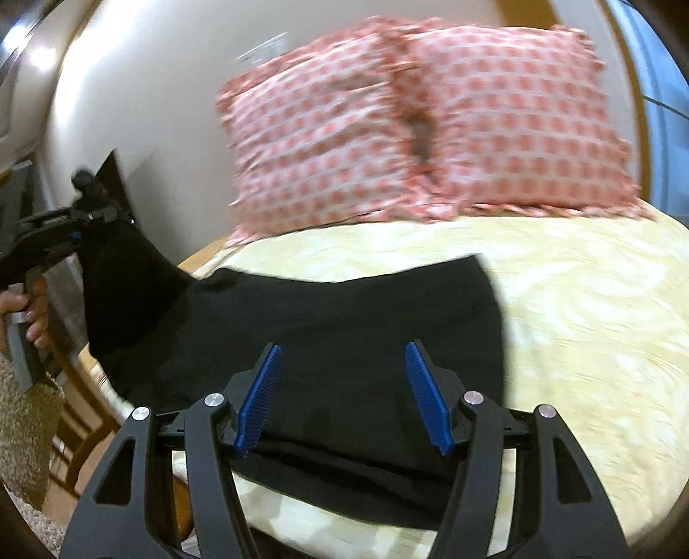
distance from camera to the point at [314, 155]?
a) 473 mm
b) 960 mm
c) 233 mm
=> a) 473 mm
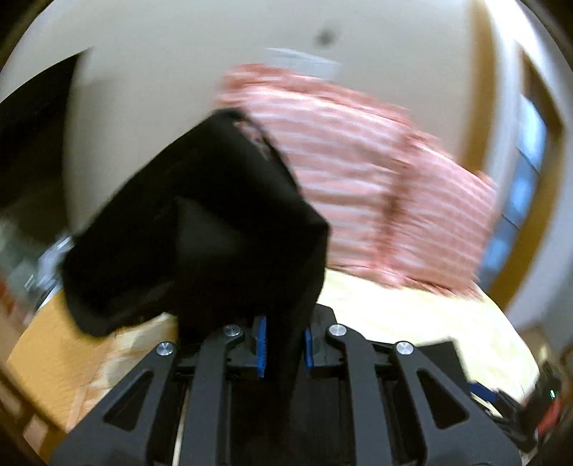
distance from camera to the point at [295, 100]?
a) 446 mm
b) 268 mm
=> a) 446 mm
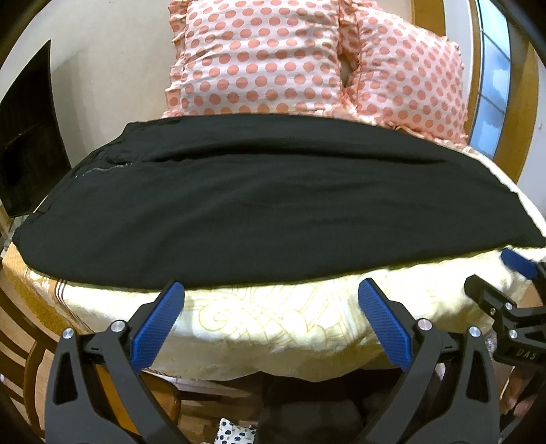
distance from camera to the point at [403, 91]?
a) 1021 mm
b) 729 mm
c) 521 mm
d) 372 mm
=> d) 372 mm
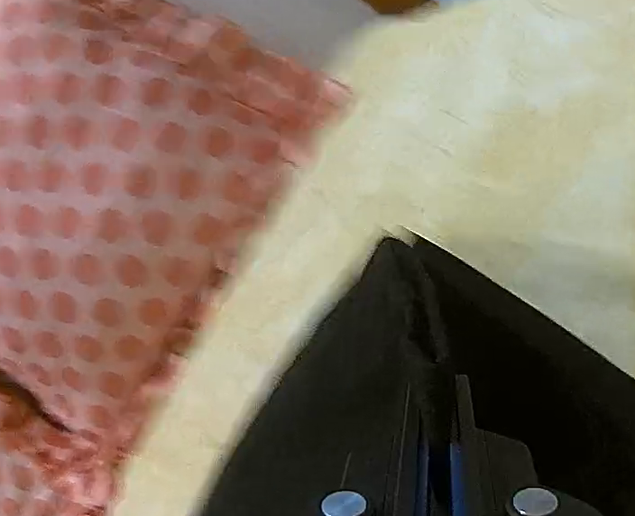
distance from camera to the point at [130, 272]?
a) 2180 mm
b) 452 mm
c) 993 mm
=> b) 452 mm
